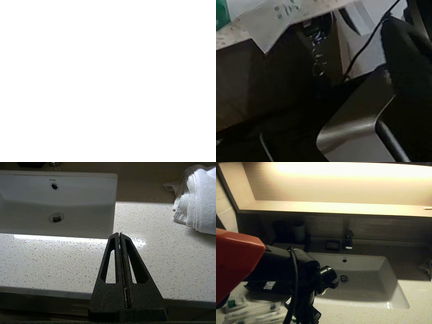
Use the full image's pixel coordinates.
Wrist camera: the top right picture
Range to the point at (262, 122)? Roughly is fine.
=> 36 centimeters
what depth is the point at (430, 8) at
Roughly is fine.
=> 37 centimeters
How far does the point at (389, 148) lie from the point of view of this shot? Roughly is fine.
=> 33 centimeters
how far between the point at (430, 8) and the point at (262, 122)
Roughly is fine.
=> 19 centimeters
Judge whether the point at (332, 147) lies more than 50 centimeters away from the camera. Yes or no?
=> No
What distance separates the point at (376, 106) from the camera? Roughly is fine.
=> 31 centimeters
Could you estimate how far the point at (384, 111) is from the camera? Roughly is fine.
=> 31 centimeters
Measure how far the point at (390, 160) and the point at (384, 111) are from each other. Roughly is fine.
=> 5 centimeters
